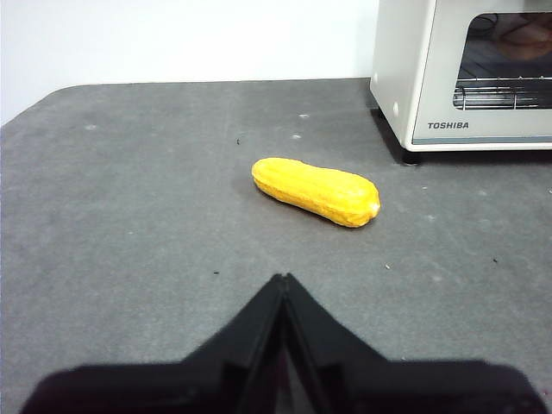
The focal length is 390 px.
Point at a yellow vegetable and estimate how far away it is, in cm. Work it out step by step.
Pixel: (343, 197)
Opposite edges: (308, 210), (322, 168)
Size in the image = √((322 - 308)² + (210 - 168)²) = 44 px
Physical size ≈ 4.0 cm
Distance = focal length · physical size / size in the image = 390 · 4.0 / 44 = 35.5 cm
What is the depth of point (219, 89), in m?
0.689
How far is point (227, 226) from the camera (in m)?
0.354
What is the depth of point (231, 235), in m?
0.343
